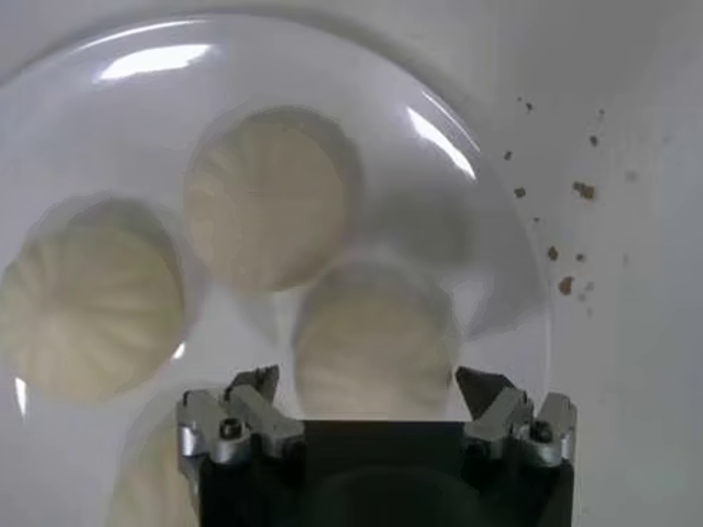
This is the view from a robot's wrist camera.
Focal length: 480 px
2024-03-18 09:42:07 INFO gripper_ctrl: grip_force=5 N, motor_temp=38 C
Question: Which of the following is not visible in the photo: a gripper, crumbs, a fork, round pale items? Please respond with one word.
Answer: Fork

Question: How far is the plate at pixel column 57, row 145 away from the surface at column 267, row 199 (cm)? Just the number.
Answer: 10.3

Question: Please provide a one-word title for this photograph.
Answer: Buns

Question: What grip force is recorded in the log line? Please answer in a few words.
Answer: 5 N

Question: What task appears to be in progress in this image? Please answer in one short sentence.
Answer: A gripper appears to be reaching for one of the round, pleated items.

